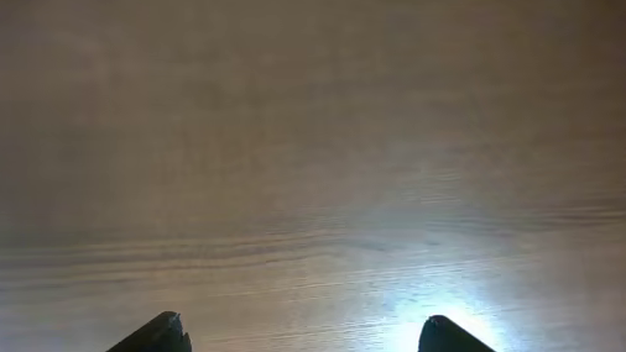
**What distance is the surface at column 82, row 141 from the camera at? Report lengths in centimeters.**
34.9 cm

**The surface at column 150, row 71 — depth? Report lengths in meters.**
0.351 m

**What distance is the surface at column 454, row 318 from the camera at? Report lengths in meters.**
0.396 m

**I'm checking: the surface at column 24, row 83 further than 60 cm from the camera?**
no

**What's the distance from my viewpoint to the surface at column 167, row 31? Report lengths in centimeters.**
35.1 cm

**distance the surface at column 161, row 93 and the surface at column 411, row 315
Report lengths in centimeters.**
31.4 cm

